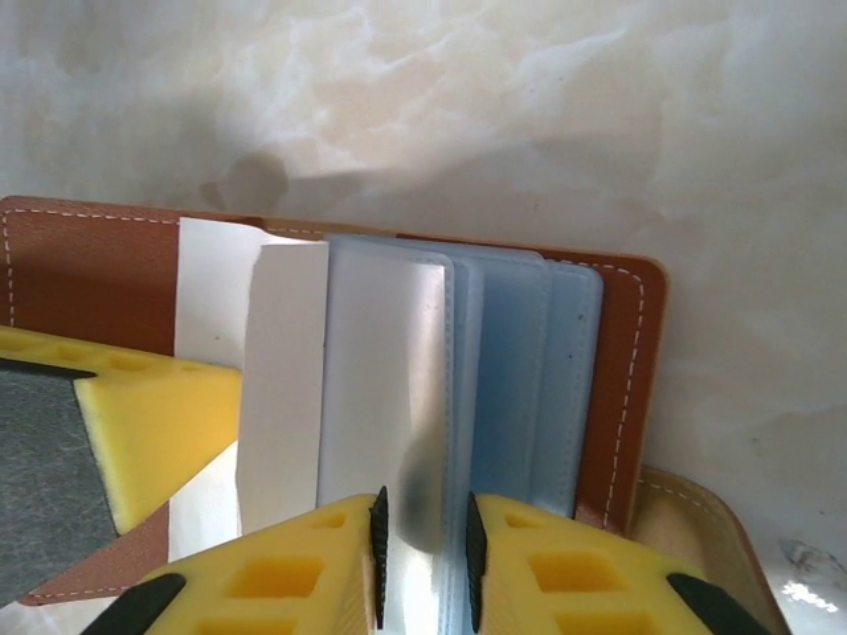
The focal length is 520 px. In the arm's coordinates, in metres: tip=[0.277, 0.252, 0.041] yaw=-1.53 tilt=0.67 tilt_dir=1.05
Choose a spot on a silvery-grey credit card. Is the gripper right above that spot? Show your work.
Silvery-grey credit card: pixel (385, 372)
Where the gripper would land: (432, 515)
Gap right in the picture: about -0.011 m
Gap up in the picture: about 0.025 m
Picture right, in the arm's axes = (cos(yaw), sin(yaw)) = (cos(-1.53), sin(-1.53)) = (0.041, -0.999)
Picture up, in the arm's axes = (-sin(yaw), cos(yaw)) = (0.999, 0.041)
Move = gap right * picture right + gap up * picture up = -0.011 * (0.041, -0.999) + 0.025 * (0.999, 0.041) = (0.025, 0.012) m
Goal = tip + move = (0.277, 0.252) + (0.025, 0.012) = (0.302, 0.264) m
Distance to move = sqrt(0.025^2 + 0.012^2) = 0.028 m
Lined up (within 0.02 m)? 0.028 >= 0.02, so no
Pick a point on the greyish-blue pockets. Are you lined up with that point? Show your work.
Greyish-blue pockets: pixel (530, 359)
Where the gripper would land: (432, 515)
Gap right in the picture: about 0.012 m
Gap up in the picture: about 0.029 m
Picture right, in the arm's axes = (cos(yaw), sin(yaw)) = (cos(-1.53), sin(-1.53)) = (0.041, -0.999)
Picture up, in the arm's axes = (-sin(yaw), cos(yaw)) = (0.999, 0.041)
Move = gap right * picture right + gap up * picture up = 0.012 * (0.041, -0.999) + 0.029 * (0.999, 0.041) = (0.029, -0.011) m
Goal = tip + move = (0.277, 0.252) + (0.029, -0.011) = (0.306, 0.241) m
Distance to move = sqrt(0.029^2 + (-0.011)^2) = 0.031 m
Lined up (within 0.02 m)? 0.031 >= 0.02, so no
